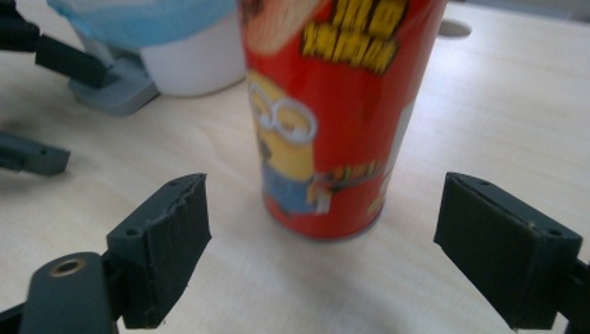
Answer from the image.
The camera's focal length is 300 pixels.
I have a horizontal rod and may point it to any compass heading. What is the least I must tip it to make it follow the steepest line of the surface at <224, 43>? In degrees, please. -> 84°.
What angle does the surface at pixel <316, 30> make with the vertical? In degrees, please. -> 4°.
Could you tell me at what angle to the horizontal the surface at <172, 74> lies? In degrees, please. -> 85°.
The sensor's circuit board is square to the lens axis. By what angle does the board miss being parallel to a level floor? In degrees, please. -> 42°.
